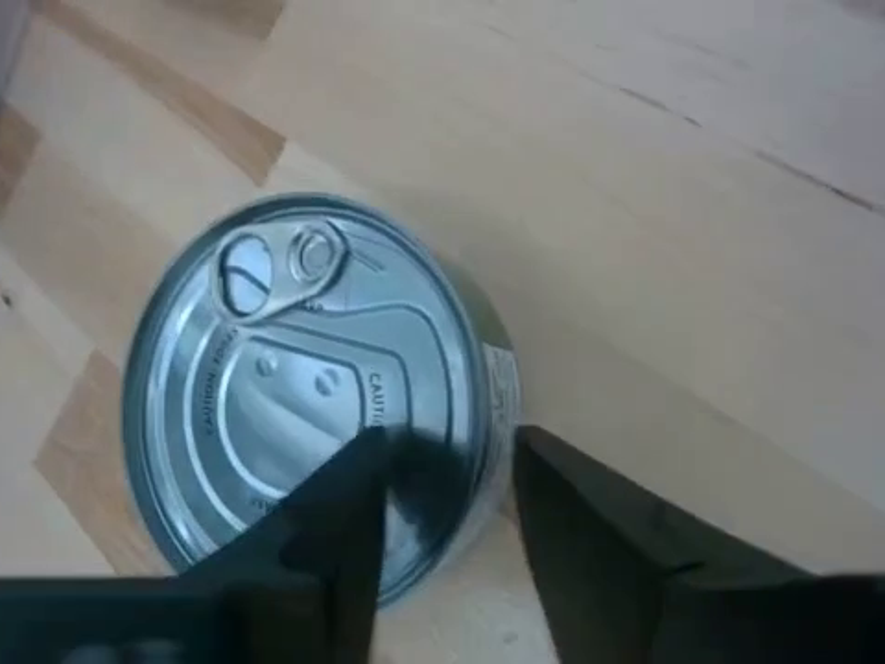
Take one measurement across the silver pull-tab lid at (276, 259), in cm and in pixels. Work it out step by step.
True span: about 1.8 cm
Opposite edges: (267, 222), (288, 307)
Span in the image = sqrt((288 - 267)^2 + (307 - 222)^2) = 88 px
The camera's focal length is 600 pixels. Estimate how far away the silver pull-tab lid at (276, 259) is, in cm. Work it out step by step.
Distance from the camera = focal length * true span / span in the image = 600 * 1.8 / 88 = 12.3 cm
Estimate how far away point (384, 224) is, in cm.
11.0
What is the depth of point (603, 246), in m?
0.130
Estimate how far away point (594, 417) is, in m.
0.127
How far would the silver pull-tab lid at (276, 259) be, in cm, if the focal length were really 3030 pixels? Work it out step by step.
Distance from the camera = focal length * true span / span in the image = 3030 * 1.8 / 88 = 62.0 cm
